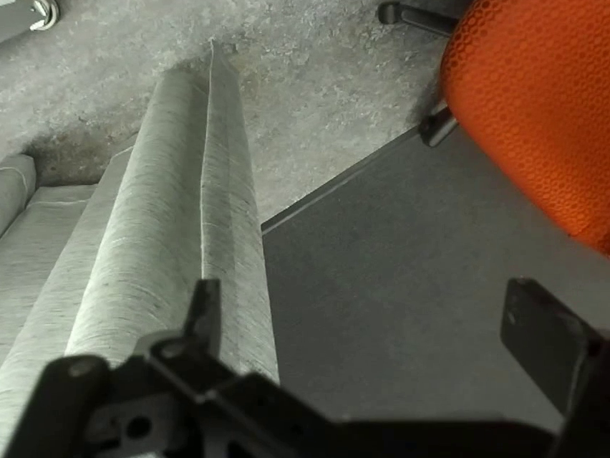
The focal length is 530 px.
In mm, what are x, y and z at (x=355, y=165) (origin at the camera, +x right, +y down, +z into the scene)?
(146, -186, 1568)

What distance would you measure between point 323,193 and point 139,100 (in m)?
0.588

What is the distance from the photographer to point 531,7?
84.4cm

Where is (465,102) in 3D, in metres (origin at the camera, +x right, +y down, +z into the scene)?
(0.266, -0.212, 0.909)

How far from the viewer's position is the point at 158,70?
4.448ft

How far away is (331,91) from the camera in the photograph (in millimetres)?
1455

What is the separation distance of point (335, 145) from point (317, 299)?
52.6 cm

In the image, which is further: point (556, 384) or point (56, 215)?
point (56, 215)

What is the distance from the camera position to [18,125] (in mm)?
1367

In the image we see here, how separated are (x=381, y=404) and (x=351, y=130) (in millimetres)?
1070

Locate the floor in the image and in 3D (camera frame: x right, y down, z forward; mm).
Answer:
(314, 99), at (25, -358, 1458)

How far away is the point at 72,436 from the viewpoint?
86 millimetres

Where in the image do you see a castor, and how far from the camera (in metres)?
(43, 6), 1.171 metres

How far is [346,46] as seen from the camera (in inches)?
55.20

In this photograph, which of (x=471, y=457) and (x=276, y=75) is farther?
(x=276, y=75)

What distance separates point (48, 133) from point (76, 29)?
295 mm

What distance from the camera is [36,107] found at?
1353mm

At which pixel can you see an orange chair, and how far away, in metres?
(606, 91), 0.914 metres

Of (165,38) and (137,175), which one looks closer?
(137,175)

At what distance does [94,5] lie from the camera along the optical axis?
4.141ft
